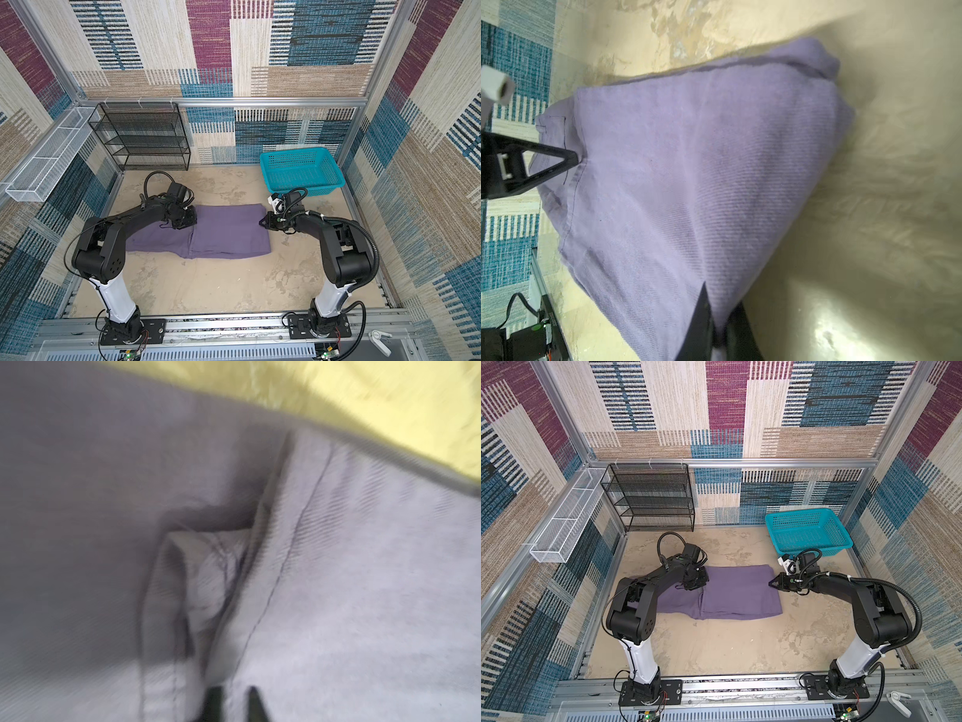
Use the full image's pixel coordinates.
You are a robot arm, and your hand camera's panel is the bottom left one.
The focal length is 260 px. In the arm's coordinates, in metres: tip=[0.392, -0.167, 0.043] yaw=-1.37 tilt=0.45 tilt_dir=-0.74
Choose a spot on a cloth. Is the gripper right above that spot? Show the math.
Cloth: at (401, 611)
Going straight down, the gripper lands at: (227, 681)
Gap right in the image ≈ 0.088 m
Gap up in the image ≈ 0.016 m
Image right, in the arm's axes = (cos(yaw), sin(yaw)) = (cos(-1.37), sin(-1.37)) = (0.199, -0.980)
Image up, in the arm's axes = (-sin(yaw), cos(yaw)) = (0.980, 0.199)
Move = gap right × image right + gap up × image up = 0.088 × (0.199, -0.980) + 0.016 × (0.980, 0.199) = (0.033, -0.083) m
Target = tip + move = (0.392, -0.167) + (0.033, -0.083) = (0.425, -0.250) m
Length of the move = √(0.033² + (-0.083)²) = 0.089 m
Lined up (within 0.02 m)? 0.089 ≥ 0.02, so no
